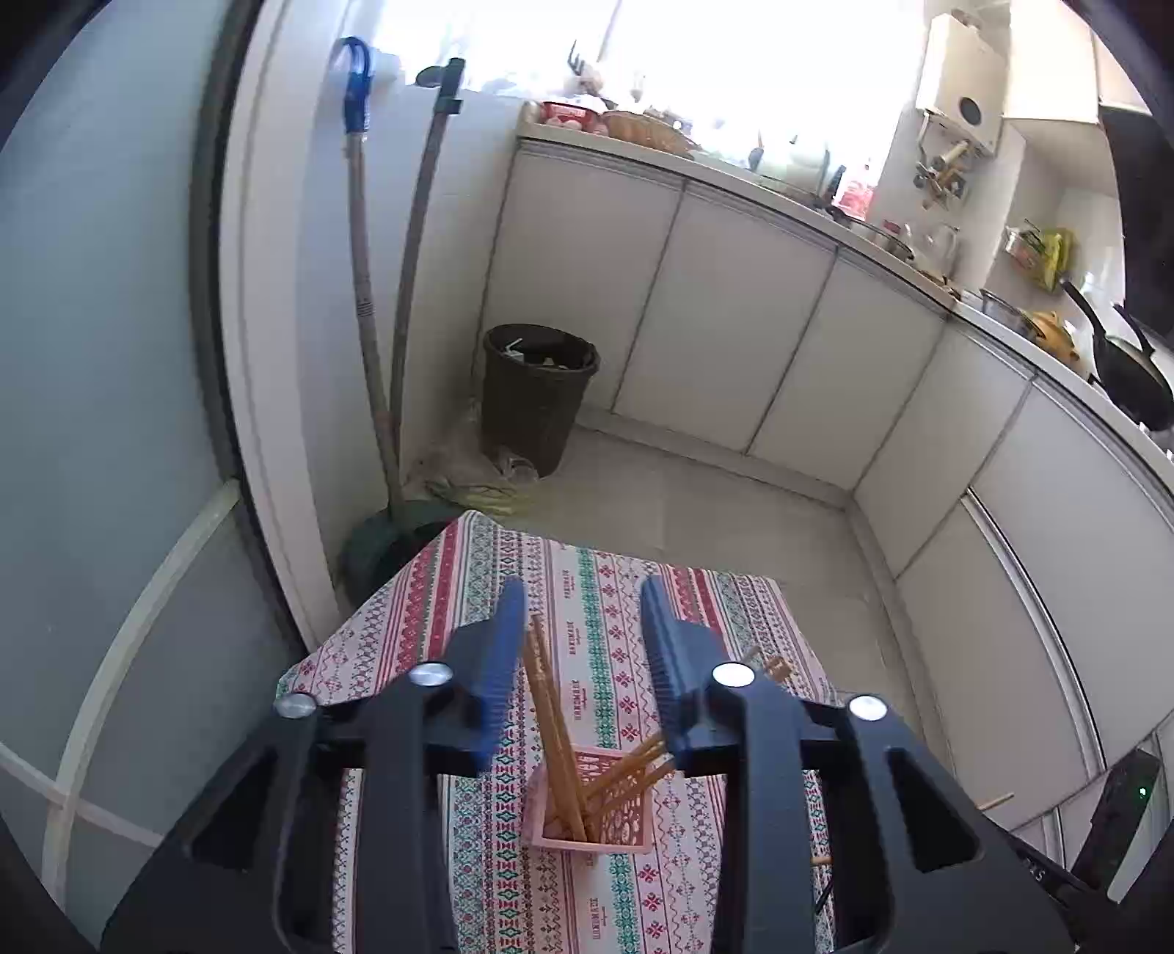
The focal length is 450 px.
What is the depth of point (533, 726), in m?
0.366
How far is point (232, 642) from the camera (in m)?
0.266
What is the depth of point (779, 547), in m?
1.113
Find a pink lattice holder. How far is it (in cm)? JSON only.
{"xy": [625, 833], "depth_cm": 24.1}
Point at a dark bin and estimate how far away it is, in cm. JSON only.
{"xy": [532, 398], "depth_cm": 91.4}
